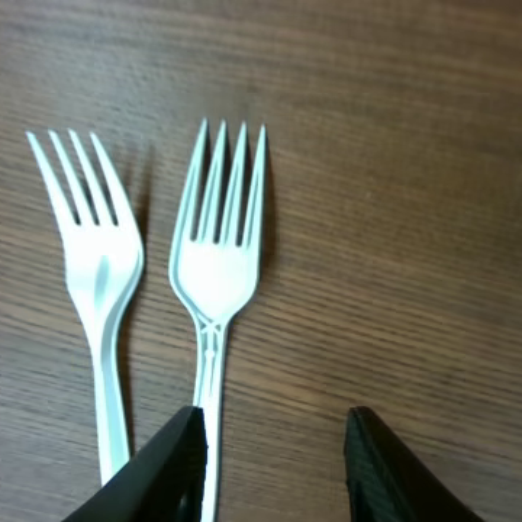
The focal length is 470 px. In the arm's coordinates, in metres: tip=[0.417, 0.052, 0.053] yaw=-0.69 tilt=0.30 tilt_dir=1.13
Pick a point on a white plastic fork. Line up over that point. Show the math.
White plastic fork: pixel (100, 237)
Spot straight below the gripper: (293, 331)
Offset right in the image ≈ -0.064 m
Offset up in the image ≈ 0.032 m
Image right, in the arm's axes = (cos(yaw), sin(yaw)) = (cos(-0.69), sin(-0.69)) = (0.771, -0.637)
Image up, in the arm's axes = (-sin(yaw), cos(yaw)) = (0.637, 0.771)
Move = offset right · image right + offset up · image up = -0.064 · (0.771, -0.637) + 0.032 · (0.637, 0.771) = (-0.029, 0.065) m
Goal = tip + move = (0.417, 0.052) + (-0.029, 0.065) = (0.388, 0.117) m
Length of the move = √((-0.029)² + 0.065²) = 0.071 m
Lined up before moving (within 0.02 m)? 0.071 ≥ 0.02, so no
